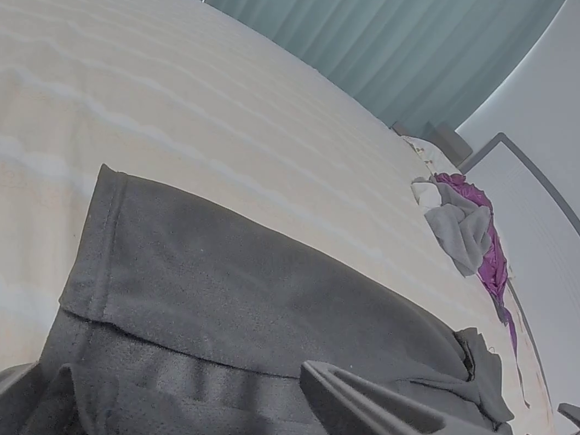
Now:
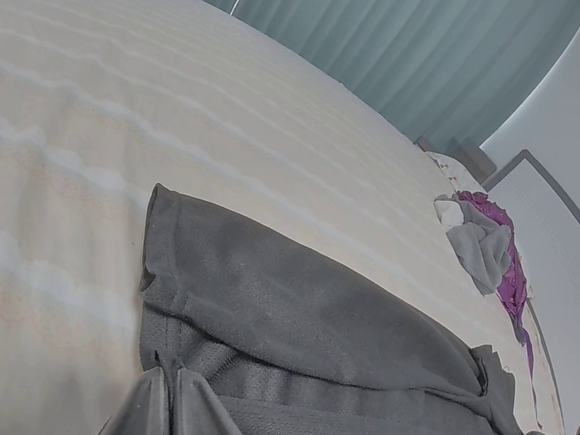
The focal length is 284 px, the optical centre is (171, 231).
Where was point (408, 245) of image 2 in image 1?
[386, 228]
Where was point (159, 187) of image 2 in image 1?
[104, 169]
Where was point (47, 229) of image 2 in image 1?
out of view
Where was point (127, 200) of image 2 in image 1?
[71, 187]
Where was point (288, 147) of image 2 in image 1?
[257, 128]
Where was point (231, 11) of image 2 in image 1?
out of view
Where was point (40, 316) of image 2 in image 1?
out of view
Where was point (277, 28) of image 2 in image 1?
[250, 16]
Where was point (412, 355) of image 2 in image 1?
[395, 344]
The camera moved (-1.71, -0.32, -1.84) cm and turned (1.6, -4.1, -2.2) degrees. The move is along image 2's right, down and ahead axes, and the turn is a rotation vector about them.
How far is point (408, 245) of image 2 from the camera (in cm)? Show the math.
Match in image 1: (386, 228)
Lens distortion: too large to triangulate
Depth by eye ≈ 32.3 cm
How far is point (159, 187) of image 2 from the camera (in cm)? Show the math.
Match in image 1: (104, 169)
Lens distortion: small
Corrected for the turn = (104, 169) rotated by (-1.6, 4.1, 2.2) degrees = (128, 176)
Parallax in x = 128 - 159 = -31 px
Pixels from centre = 128 - 171 = -43 px
Depth = (focal length · move right - pixels from centre · move ahead) / parallax = (284 · (-1.71) - (-43) · (-1.84)) / (-31) = (-485.64 - 79.12) / (-31) = -564.76 / (-31) = 18.2 cm
